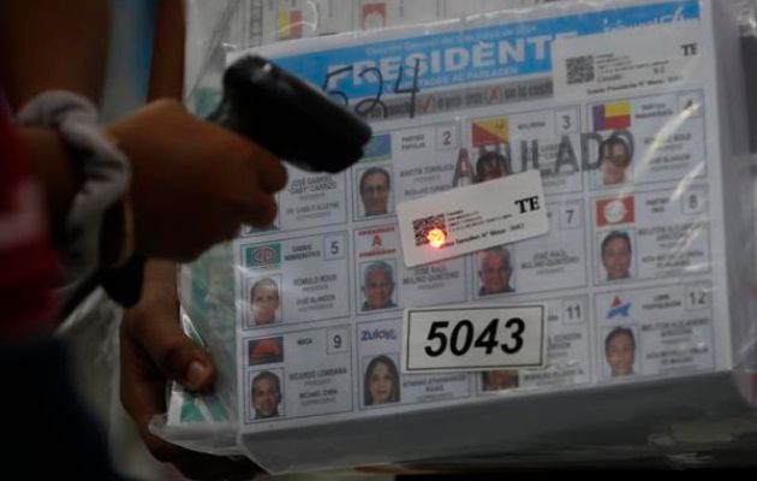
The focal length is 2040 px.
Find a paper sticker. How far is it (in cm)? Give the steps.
Pixel: (472, 218)
Opposite edges: (401, 237), (543, 199)
Size in pixels = √((543 - 401)² + (237 - 199)²) = 147 px
Actual size ≈ 8.6 cm
Depth = focal length · actual size / size in pixels = 2040 · 8.6 / 147 = 119.3 cm
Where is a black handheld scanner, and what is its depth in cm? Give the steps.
Pixel: (290, 117)
Opposite edges: (224, 82), (362, 155)
Size in pixels = √((362 - 224)² + (155 - 82)²) = 156 px
Actual size ≈ 8.4 cm
Depth = focal length · actual size / size in pixels = 2040 · 8.4 / 156 = 109.8 cm
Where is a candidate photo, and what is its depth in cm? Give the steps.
Pixel: (381, 381)
Opposite edges: (379, 403), (383, 356)
Size in pixels = √((383 - 379)² + (403 - 356)²) = 47 px
Actual size ≈ 2.8 cm
Depth = focal length · actual size / size in pixels = 2040 · 2.8 / 47 = 121.5 cm
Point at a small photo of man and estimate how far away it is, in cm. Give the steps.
Pixel: (377, 286)
Opposite edges: (376, 309), (380, 261)
Size in pixels = √((380 - 376)² + (309 - 261)²) = 48 px
Actual size ≈ 2.9 cm
Depth = focal length · actual size / size in pixels = 2040 · 2.9 / 48 = 123.2 cm
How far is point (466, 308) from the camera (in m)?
1.192
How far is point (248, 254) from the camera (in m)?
1.251
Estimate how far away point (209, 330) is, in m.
1.279
